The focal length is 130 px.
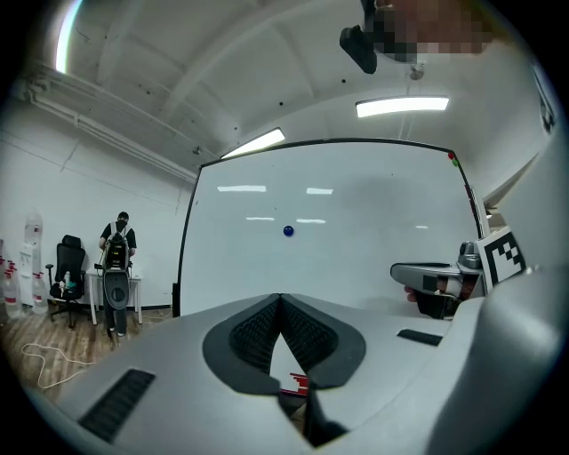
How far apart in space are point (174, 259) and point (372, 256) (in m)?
3.030

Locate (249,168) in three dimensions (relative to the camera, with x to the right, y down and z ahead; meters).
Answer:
(-0.133, -0.230, 0.485)

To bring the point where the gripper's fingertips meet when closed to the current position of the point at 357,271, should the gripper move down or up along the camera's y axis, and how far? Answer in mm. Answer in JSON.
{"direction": "down", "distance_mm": 62}

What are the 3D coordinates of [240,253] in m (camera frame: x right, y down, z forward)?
(-0.138, 0.084, 0.414)

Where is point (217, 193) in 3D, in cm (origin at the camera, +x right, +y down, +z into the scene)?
(-26.7, -13.9, 49.9)

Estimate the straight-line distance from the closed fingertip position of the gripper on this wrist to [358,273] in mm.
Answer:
289

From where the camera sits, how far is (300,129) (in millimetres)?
2094

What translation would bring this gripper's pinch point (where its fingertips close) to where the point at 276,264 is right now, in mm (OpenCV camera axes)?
(-28, 53, 268)

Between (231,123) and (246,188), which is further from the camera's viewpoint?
(231,123)

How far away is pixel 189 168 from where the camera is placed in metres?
2.358

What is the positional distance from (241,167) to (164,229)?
2552mm

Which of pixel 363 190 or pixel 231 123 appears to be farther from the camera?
pixel 231 123

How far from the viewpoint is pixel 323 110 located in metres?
1.696

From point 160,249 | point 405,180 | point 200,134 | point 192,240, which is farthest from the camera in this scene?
point 200,134

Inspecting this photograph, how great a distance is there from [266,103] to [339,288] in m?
2.733

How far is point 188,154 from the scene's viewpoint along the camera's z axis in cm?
225.5

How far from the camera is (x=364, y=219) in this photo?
34.4 centimetres

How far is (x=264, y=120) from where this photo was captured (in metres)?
2.098

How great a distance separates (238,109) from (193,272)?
8.923ft

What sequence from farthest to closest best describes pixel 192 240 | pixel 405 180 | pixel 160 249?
1. pixel 160 249
2. pixel 192 240
3. pixel 405 180

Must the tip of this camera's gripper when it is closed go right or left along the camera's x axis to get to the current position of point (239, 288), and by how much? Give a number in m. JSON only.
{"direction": "left", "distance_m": 0.146}

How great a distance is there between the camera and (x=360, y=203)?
1.165 feet

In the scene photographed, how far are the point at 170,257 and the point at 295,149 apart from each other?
2.861m

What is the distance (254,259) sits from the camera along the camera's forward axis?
399 mm

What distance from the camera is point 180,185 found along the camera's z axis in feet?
7.500

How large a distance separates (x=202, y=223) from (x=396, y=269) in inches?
23.54

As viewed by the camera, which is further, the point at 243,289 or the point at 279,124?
the point at 279,124
